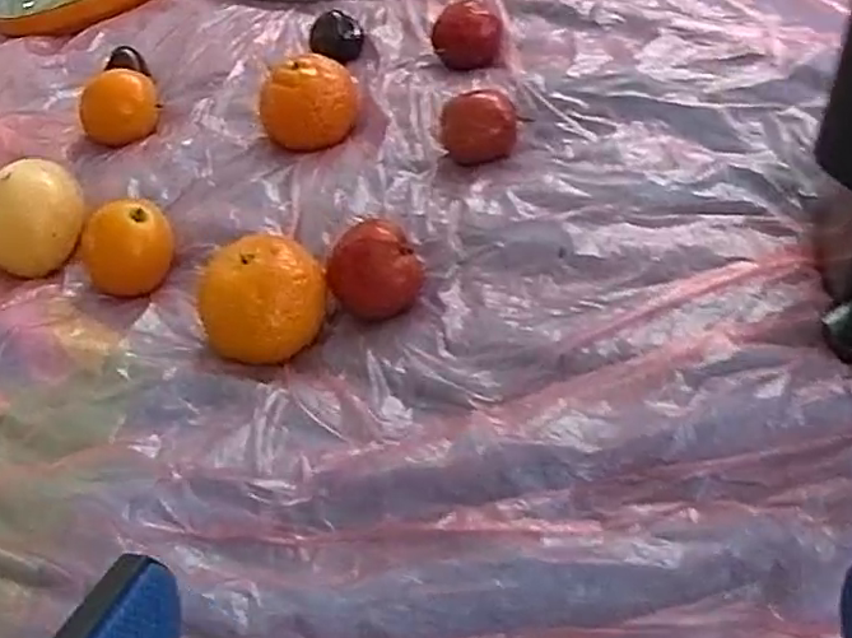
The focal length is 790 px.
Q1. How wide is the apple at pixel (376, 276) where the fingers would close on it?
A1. about 3.1 cm

